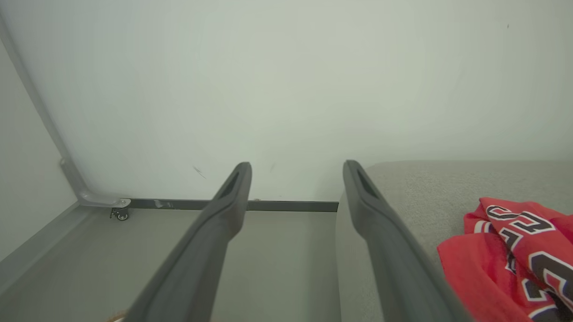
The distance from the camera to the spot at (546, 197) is 31.4 cm.
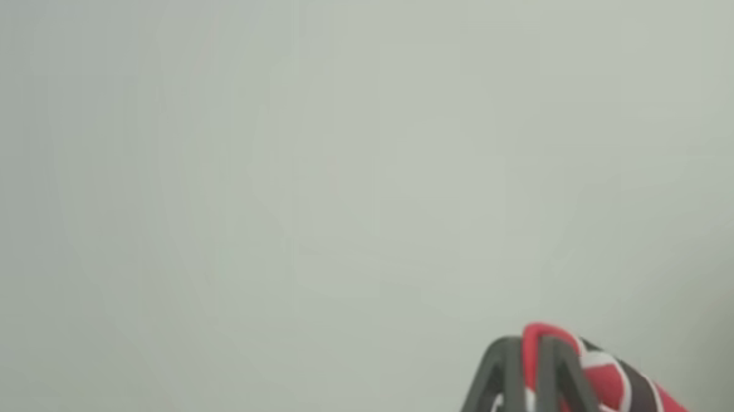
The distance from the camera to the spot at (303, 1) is 53.7 cm.
